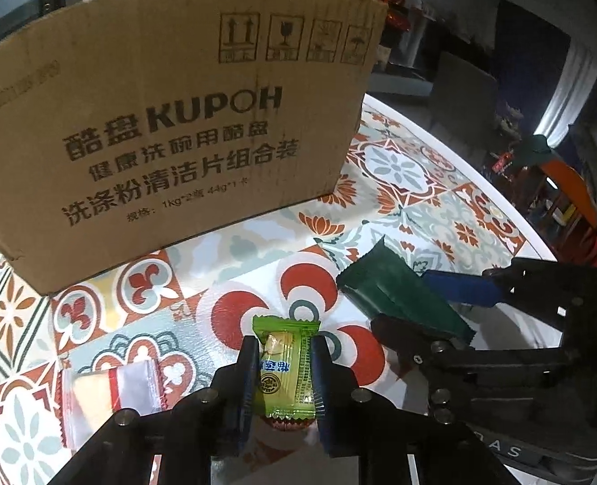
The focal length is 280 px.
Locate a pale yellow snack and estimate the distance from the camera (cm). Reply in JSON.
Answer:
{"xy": [108, 400], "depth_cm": 9.1}

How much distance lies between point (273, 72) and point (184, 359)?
0.481ft

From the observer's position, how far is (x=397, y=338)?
123 mm

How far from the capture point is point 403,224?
211 millimetres

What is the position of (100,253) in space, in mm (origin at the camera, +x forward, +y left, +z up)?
(131, 115, -3)

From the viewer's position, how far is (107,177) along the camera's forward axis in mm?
103

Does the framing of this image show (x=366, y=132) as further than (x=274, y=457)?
Yes

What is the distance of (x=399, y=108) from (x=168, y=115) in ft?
9.715

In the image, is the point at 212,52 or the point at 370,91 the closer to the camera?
the point at 212,52

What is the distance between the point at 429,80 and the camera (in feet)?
8.047

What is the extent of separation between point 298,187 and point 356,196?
0.060 meters

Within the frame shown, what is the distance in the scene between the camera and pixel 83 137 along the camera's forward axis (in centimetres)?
8.2

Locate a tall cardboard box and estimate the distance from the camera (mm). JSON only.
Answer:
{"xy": [162, 149], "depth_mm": 111}

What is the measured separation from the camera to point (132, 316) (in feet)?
0.429

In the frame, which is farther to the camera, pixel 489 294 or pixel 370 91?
pixel 370 91

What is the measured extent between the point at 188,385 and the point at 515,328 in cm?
23.6

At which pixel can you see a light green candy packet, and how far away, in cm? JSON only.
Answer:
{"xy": [286, 373], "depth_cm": 10.6}

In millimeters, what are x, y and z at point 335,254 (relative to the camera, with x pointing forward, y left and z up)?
(180, -24, -8)

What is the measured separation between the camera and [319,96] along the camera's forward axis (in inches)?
5.33

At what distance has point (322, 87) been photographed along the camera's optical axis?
0.131 meters
